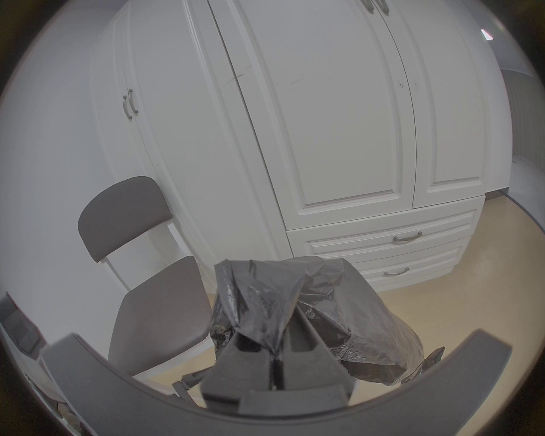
I want to know how far the spot at (x=195, y=101) is from the camera.
0.299 metres
Estimate depth: the spot at (x=283, y=82).
0.252 metres
please estimate depth for the spot at (x=293, y=229)
0.452 metres
Looking at this photo, what's the depth of the spot at (x=138, y=202)?
0.405 metres
Let me know the depth of the spot at (x=297, y=209).
0.414 metres
I'd like the distance from the camera to the spot at (x=361, y=226).
0.396 metres
how far the spot at (x=138, y=202) from the spot at (x=195, y=101)
0.381 metres
